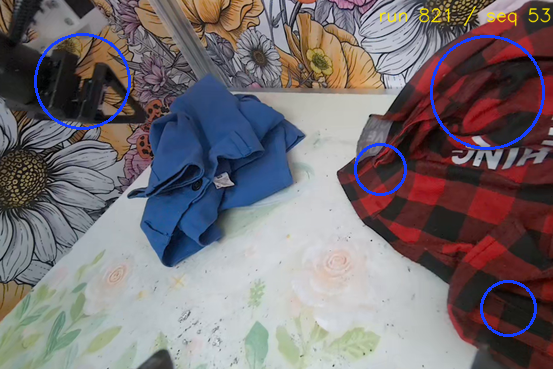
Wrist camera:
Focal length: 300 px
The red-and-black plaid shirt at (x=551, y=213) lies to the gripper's right.
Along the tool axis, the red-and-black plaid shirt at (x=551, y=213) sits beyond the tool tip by 19.8 cm.
